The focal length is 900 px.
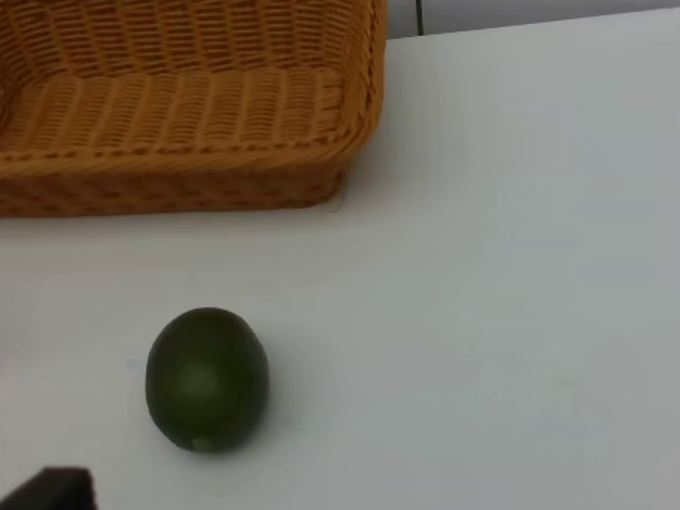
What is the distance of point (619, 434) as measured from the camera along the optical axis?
1.360ft

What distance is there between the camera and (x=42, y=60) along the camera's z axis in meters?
0.665

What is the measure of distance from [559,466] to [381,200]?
20.8 centimetres

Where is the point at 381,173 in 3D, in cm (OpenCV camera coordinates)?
(2.6, -5.2, 56.9)

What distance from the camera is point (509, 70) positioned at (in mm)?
628

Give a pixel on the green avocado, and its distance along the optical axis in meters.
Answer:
(208, 379), 0.411 meters

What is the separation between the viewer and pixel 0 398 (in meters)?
0.482

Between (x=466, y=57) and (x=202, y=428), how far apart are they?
358 millimetres

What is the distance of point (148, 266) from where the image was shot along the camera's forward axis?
1.762ft

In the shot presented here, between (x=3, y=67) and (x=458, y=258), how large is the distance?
14.12 inches

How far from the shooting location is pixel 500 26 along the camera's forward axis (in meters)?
0.690

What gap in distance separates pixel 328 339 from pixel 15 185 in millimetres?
206

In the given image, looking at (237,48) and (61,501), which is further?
(237,48)

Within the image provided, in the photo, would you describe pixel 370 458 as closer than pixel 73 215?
Yes

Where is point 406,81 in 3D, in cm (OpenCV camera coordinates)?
(4.7, -12.2, 63.5)

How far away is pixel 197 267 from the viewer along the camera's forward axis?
20.89 inches

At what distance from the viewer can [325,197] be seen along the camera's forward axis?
0.548 meters
